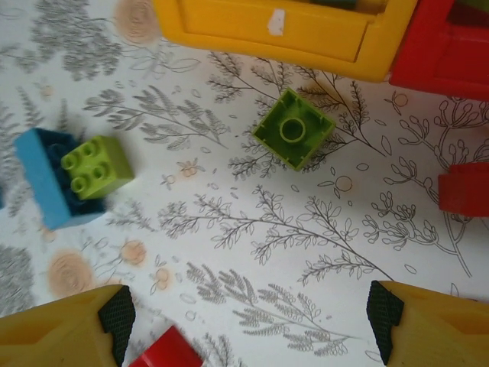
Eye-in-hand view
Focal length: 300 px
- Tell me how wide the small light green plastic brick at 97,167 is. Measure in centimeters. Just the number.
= 3.7
